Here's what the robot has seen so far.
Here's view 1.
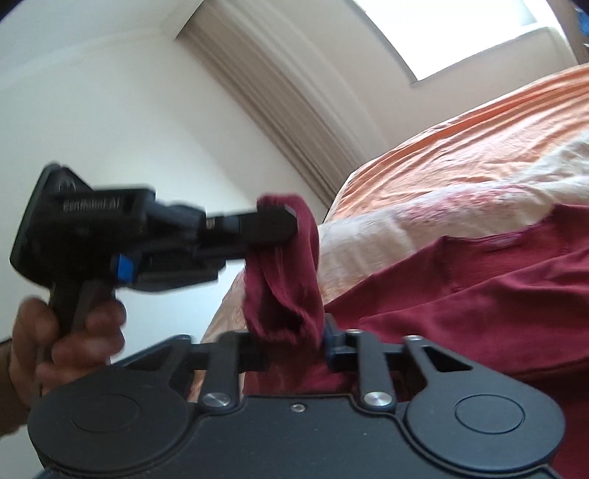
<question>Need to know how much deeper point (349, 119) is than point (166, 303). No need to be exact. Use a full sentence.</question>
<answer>From the viewpoint, point (349, 119) is farther than point (166, 303) by approximately 82 cm.</answer>
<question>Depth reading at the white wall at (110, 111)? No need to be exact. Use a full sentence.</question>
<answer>The distance between the lens and the white wall at (110, 111) is 132 cm.</answer>
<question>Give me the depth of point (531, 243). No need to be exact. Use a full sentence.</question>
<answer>Along the camera's viewing axis, point (531, 243) is 24 cm out.</answer>
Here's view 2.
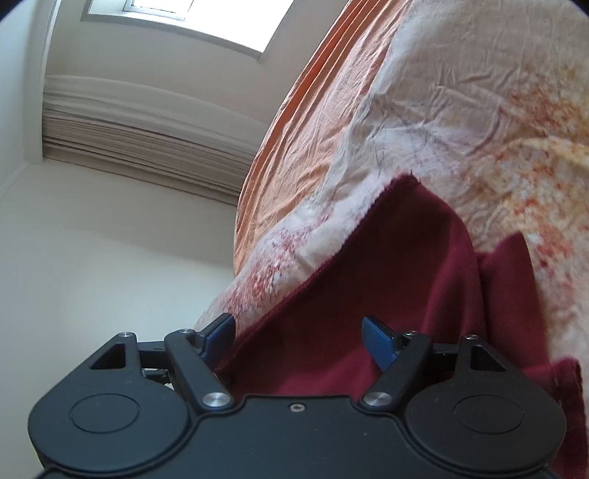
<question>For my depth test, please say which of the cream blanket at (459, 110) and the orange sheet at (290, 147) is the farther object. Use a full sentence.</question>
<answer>In this photo, of the cream blanket at (459, 110) and the orange sheet at (290, 147), the more distant one is the orange sheet.</answer>
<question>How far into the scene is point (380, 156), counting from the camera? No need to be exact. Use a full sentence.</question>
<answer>Relative to the camera, point (380, 156) sits at a depth of 23 cm.</answer>
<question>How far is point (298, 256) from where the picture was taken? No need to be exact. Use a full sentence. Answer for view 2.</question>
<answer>The z-distance from the camera to point (298, 256) is 28 cm.</answer>
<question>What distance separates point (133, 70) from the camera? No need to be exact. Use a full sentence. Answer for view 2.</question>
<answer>Point (133, 70) is at a depth of 156 cm.</answer>
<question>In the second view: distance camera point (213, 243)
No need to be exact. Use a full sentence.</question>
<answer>The depth of point (213, 243) is 214 cm.</answer>
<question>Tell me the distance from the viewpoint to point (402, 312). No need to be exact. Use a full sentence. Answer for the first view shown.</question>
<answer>Point (402, 312) lies at roughly 30 cm from the camera.</answer>
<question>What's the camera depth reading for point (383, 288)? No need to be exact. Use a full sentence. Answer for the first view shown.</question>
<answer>The distance between the lens and point (383, 288) is 36 cm.</answer>
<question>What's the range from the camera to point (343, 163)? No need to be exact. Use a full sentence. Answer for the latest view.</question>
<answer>The distance between the lens and point (343, 163) is 30 cm.</answer>
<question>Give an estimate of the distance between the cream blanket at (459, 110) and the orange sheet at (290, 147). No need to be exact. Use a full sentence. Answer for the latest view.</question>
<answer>The cream blanket at (459, 110) and the orange sheet at (290, 147) are 69 cm apart.</answer>
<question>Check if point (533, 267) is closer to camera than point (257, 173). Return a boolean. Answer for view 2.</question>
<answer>True</answer>
